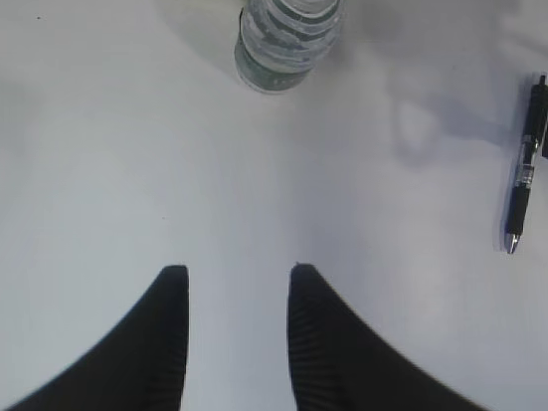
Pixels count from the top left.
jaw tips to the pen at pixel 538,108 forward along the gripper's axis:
293 mm
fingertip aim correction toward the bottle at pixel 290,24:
right 29 mm, then up 55 mm
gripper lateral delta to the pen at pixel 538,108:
right 245 mm
